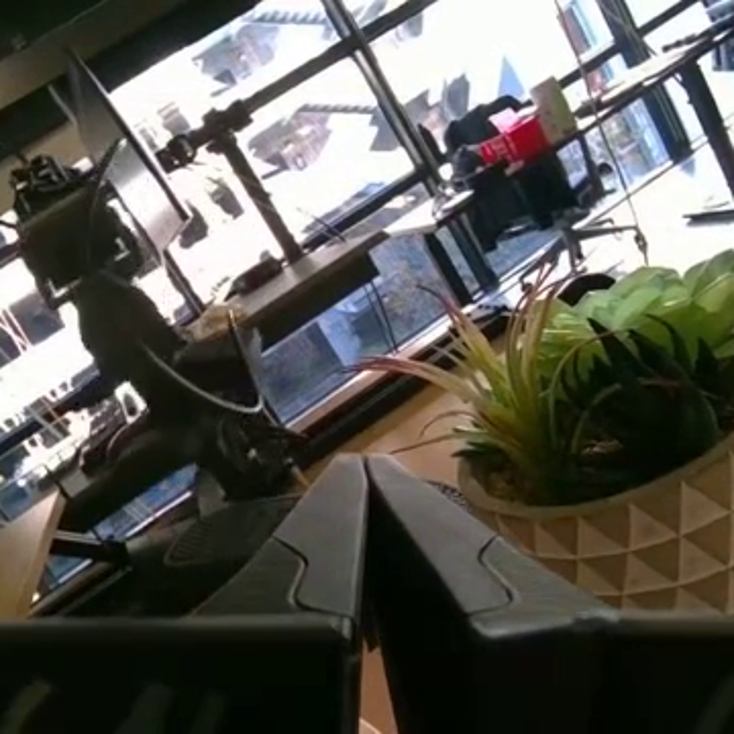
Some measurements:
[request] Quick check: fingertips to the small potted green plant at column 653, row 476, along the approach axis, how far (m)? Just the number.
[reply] 0.099
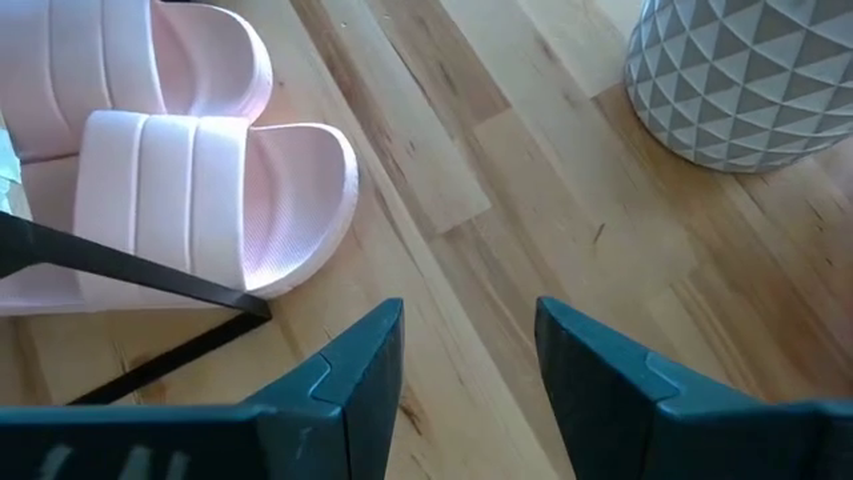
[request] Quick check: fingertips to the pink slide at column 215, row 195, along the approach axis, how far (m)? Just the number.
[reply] 0.093
